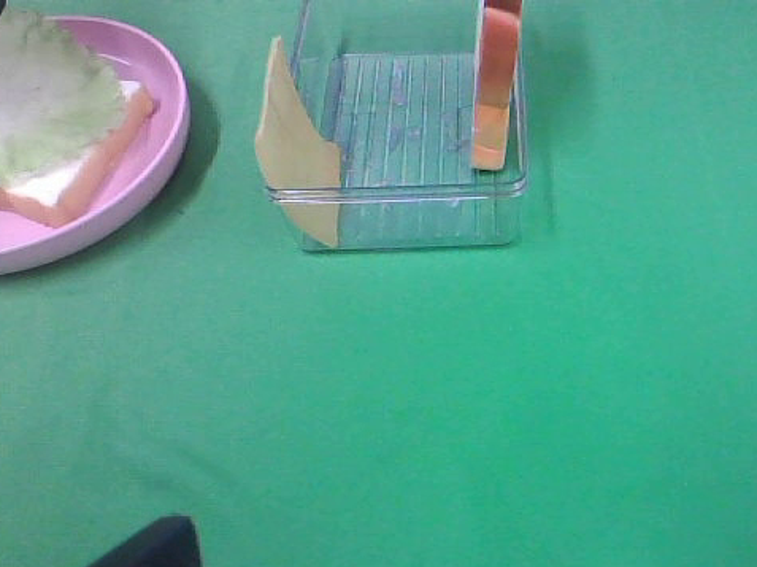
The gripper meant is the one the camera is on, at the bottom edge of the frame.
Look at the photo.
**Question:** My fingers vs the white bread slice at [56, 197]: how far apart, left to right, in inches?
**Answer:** Maybe 8.8in to the left.

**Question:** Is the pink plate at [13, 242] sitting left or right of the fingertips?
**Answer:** My answer: left.

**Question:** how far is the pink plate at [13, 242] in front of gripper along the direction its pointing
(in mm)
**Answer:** Around 336mm to go.

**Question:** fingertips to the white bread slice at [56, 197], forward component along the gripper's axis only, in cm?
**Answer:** Around 33.7cm forward.

